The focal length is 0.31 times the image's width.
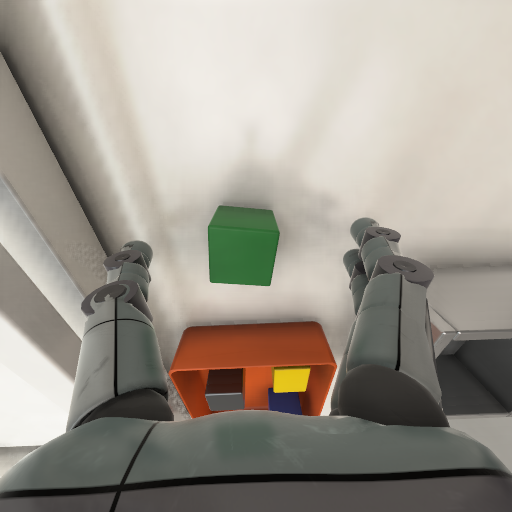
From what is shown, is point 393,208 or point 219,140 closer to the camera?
point 219,140

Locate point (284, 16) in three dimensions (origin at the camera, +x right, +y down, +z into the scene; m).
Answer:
(0.014, -0.122, 0.095)

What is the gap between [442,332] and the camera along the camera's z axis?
122 millimetres

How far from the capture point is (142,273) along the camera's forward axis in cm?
9.8

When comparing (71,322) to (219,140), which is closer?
(219,140)

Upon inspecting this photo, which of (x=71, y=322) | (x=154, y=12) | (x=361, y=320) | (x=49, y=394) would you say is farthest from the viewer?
(x=71, y=322)

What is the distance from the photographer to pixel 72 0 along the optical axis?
9.0 cm

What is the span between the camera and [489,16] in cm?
9.7

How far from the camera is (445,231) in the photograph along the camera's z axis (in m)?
0.160

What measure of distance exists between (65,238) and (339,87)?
0.196 m

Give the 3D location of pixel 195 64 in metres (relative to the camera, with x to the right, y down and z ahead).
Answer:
(-0.033, -0.106, 0.103)

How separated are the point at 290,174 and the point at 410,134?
0.081 meters

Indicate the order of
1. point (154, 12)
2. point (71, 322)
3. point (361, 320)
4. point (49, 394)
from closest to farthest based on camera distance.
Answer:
point (361, 320) → point (154, 12) → point (49, 394) → point (71, 322)

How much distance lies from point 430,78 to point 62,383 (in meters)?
0.280

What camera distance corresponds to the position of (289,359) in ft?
0.576

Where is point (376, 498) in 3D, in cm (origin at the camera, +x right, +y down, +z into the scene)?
(1.4, 2.8, 2.2)

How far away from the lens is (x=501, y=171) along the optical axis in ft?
0.446

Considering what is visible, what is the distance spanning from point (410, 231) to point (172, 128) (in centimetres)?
19.9

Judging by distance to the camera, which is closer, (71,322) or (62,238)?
(62,238)

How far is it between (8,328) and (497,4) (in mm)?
284

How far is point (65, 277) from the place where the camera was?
127 millimetres

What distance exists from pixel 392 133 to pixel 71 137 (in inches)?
8.16

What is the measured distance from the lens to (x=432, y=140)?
0.409 ft
